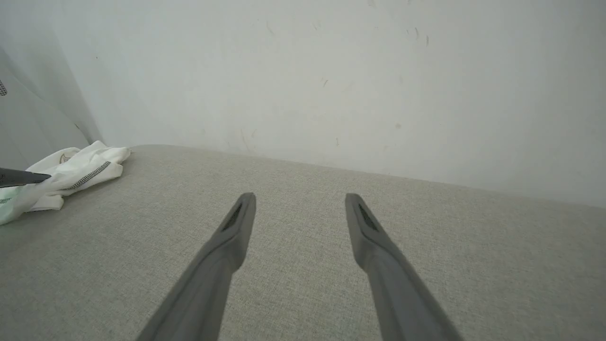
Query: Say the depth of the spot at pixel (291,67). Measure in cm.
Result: 50.6 cm.
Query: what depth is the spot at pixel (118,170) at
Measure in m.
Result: 0.390 m.
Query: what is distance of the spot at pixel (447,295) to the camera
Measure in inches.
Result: 7.2 in.
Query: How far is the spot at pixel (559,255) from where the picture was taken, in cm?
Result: 21.3 cm.
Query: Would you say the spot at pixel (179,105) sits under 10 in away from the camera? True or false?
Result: False.
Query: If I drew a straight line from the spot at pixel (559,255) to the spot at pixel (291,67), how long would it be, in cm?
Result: 50.2 cm.
